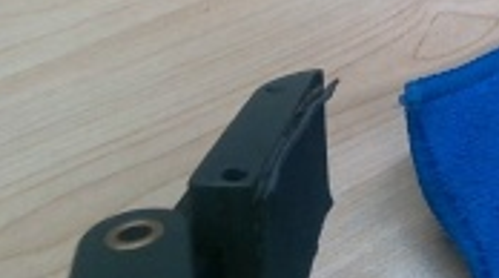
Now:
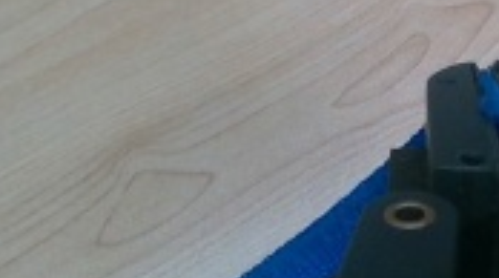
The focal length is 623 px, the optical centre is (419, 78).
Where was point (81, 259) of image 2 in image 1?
[404, 66]
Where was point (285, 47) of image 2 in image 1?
out of view
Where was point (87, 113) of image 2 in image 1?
out of view
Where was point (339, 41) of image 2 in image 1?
out of view
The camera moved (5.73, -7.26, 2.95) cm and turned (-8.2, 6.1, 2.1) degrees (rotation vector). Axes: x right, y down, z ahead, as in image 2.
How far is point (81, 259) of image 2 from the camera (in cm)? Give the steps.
In image 1: (404, 66)
Lens distortion: small
Corrected for the turn = (404, 66) rotated by (8.2, -6.1, -2.1) degrees = (334, -23)
Parallax in y = -23 - 259 = -282 px
Pixels from centre = -23 - 78 = -101 px
Depth = (focal length · move down - pixels from centre · move ahead) / parallax = (623 · (-7.26) - (-101) · 2.95) / (-282) = (-4522.98 - (-297.95)) / (-282) = -4225.03 / (-282) = 15.0 cm
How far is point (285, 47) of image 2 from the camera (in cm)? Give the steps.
In image 1: out of view, so can't triangulate
Depth by eye ≈ 18.3 cm
